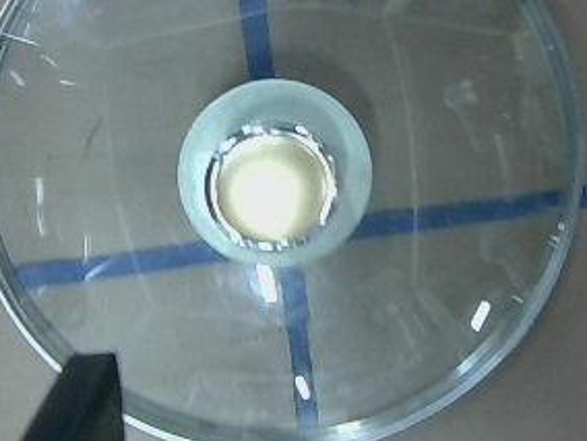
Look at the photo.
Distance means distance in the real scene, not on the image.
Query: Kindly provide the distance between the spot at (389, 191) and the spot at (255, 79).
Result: about 0.072 m
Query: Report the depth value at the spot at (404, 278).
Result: about 0.402 m
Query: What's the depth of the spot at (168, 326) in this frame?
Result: about 0.403 m
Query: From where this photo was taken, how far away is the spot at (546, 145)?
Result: about 0.391 m
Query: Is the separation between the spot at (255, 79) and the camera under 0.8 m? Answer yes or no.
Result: yes
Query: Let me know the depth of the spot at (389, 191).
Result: about 0.395 m
